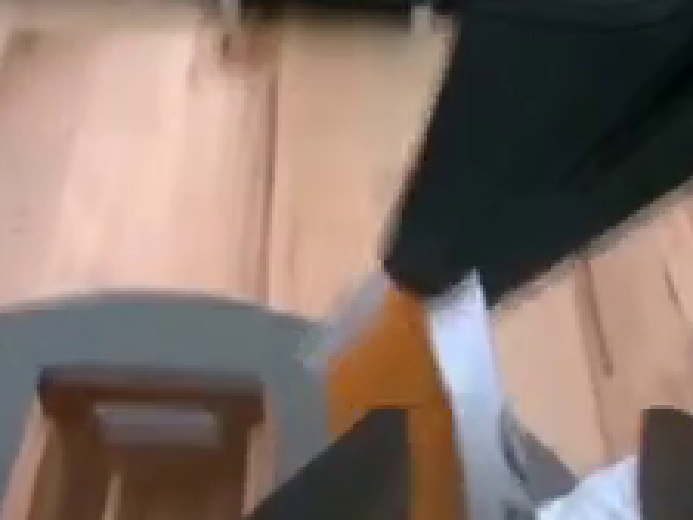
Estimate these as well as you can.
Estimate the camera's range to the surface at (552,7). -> Estimated at 112 mm.
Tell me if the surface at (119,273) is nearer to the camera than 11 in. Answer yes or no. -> no
